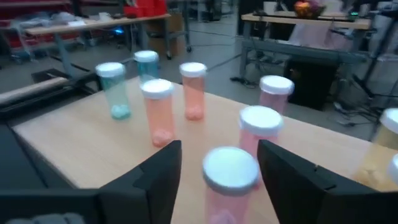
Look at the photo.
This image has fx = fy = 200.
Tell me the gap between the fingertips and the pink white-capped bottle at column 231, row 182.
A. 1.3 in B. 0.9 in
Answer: B
